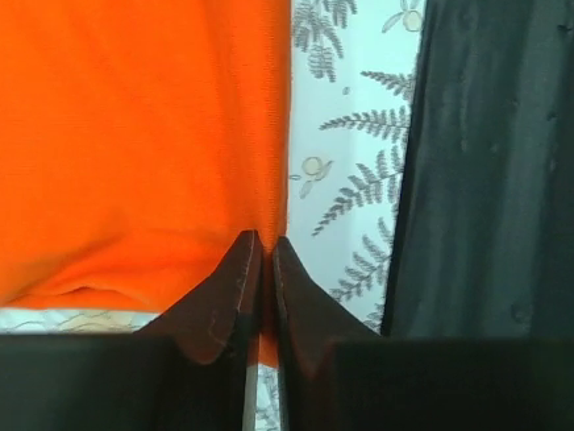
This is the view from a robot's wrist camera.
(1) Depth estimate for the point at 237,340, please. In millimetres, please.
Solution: 78 millimetres.
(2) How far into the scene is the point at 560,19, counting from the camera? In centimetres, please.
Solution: 22.1 centimetres.
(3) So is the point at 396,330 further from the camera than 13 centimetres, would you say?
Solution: Yes.
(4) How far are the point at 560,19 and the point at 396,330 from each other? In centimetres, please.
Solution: 15.1 centimetres.
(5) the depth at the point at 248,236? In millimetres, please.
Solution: 139 millimetres.
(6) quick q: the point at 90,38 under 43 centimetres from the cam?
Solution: Yes.
